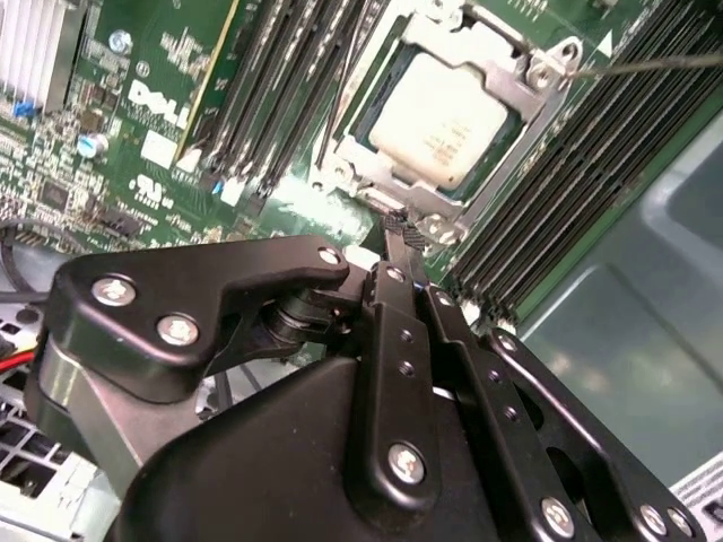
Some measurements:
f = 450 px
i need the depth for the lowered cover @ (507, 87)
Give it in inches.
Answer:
6.4
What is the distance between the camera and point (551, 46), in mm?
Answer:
163
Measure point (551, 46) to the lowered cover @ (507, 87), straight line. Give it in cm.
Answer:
2.2
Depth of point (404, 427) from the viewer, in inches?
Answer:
2.8
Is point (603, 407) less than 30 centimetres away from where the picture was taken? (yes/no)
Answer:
Yes.
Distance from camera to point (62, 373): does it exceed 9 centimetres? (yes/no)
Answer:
No.
